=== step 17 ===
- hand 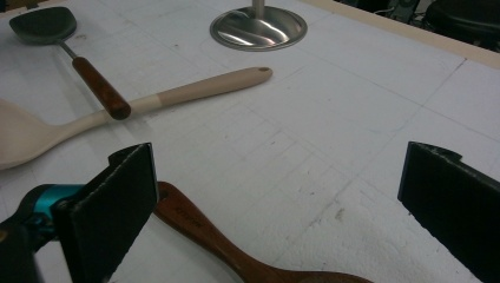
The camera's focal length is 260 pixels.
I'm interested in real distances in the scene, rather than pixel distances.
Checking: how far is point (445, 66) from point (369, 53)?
Roughly 87 mm.
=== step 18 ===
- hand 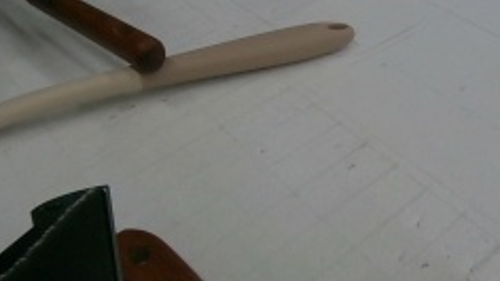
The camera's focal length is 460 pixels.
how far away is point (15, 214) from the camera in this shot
Roughly 214 mm.
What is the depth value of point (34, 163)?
Roughly 236 mm.
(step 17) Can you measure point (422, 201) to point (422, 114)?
Roughly 210 mm.
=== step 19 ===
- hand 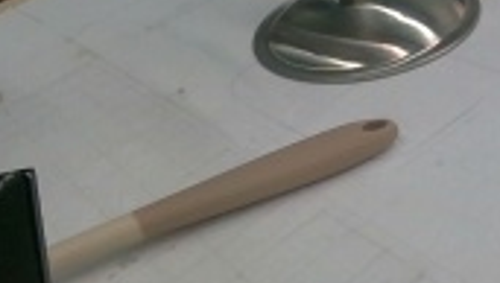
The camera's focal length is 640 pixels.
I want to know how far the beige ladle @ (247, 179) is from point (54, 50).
Roughly 282 mm.
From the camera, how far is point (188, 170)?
Roughly 333 mm.
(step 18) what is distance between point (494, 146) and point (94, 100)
Roughly 206 mm.
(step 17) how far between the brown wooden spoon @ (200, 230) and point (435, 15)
Roughly 1126 mm.
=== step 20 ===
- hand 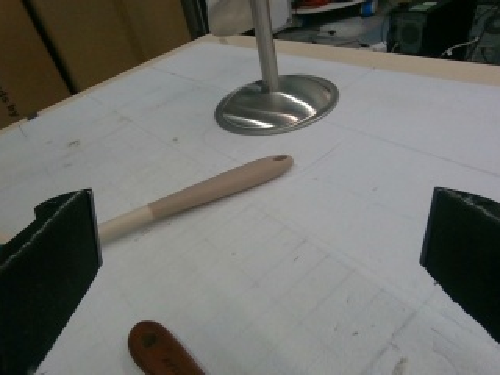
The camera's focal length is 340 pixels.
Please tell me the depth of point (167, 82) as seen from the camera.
Roughly 545 mm.
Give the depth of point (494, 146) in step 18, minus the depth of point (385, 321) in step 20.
31 mm.
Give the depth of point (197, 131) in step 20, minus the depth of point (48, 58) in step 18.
92 mm.
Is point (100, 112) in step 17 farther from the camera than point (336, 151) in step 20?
No.
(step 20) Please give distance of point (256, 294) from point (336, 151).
Roughly 159 mm.
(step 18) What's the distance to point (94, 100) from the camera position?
Roughly 253 mm.
